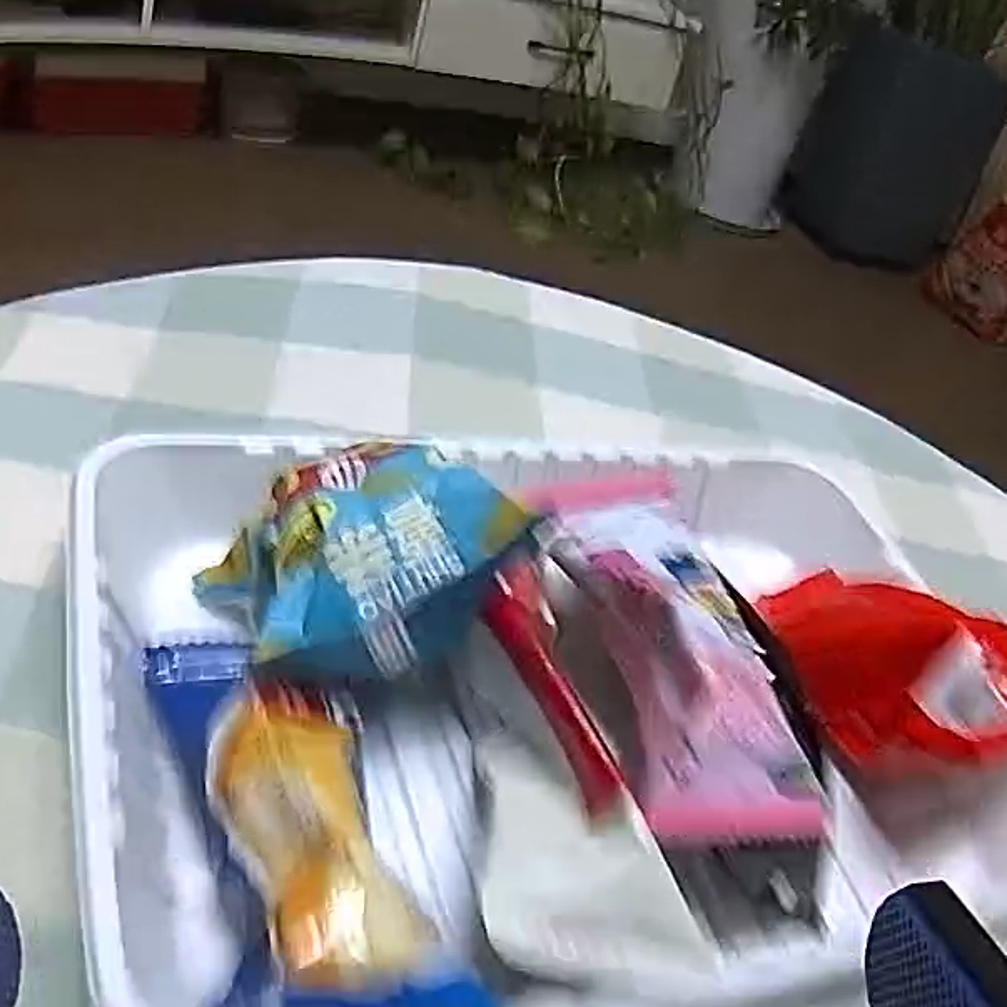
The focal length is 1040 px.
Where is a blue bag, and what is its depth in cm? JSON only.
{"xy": [383, 580], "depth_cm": 24.3}
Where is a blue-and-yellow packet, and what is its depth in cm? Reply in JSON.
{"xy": [308, 847], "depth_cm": 19.9}
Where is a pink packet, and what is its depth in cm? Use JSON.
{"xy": [700, 722], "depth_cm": 23.9}
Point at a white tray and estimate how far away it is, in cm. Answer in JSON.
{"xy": [124, 997], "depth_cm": 17.5}
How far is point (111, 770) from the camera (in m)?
0.215
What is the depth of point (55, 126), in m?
1.750
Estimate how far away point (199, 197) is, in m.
1.644
